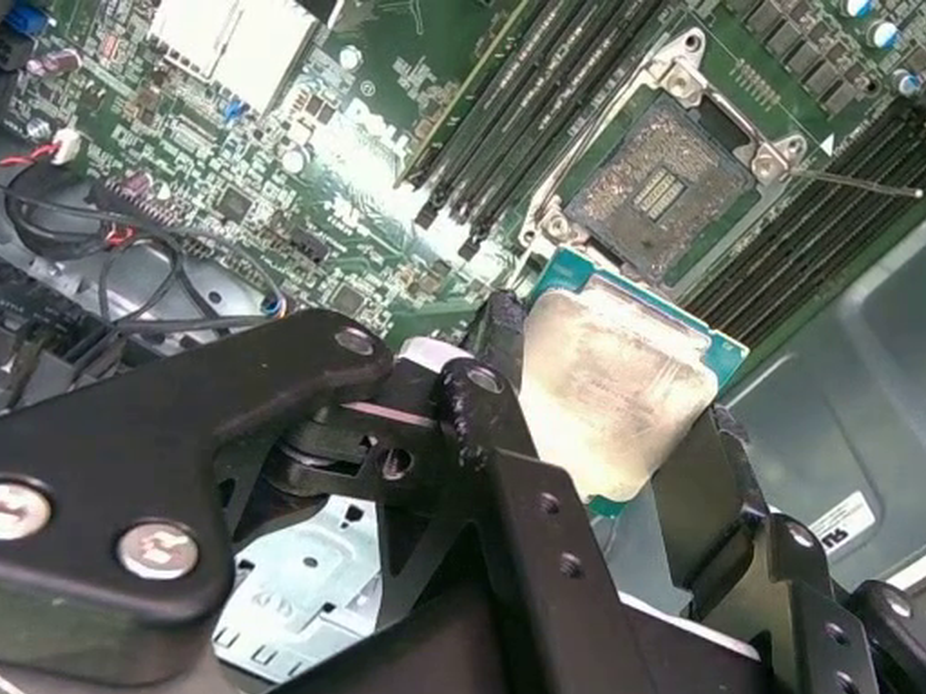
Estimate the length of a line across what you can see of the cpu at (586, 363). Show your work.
Physical span: about 4.2 cm
Edges: (528, 317), (679, 438)
Span in the image = sqrt((679 - 528)^2 + (438 - 317)^2) = 193 px
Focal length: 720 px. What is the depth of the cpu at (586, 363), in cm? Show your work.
Distance from the camera = focal length * physical span / span in the image = 720 * 4.2 / 193 = 15.7 cm
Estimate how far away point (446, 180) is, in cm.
28.1
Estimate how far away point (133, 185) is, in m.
0.286
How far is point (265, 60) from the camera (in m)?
0.254
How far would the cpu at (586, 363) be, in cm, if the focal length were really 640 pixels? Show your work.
Distance from the camera = focal length * physical span / span in the image = 640 * 4.2 / 193 = 13.9 cm
